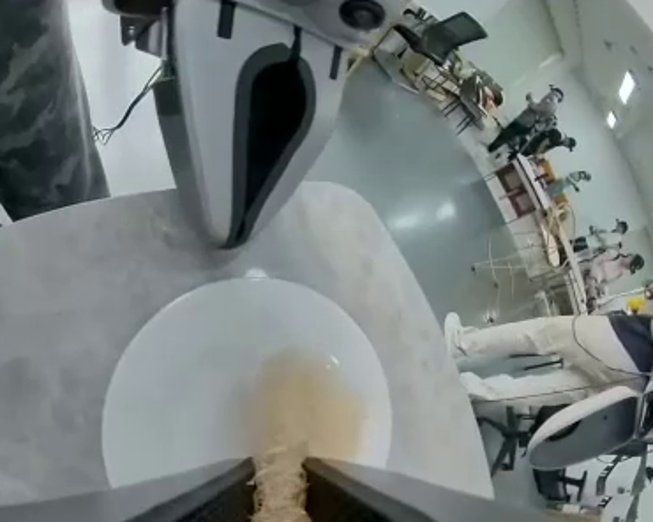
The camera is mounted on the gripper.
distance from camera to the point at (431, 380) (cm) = 20
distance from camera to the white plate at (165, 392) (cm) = 10
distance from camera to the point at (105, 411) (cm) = 8
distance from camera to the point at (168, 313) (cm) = 11
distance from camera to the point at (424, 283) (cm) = 155
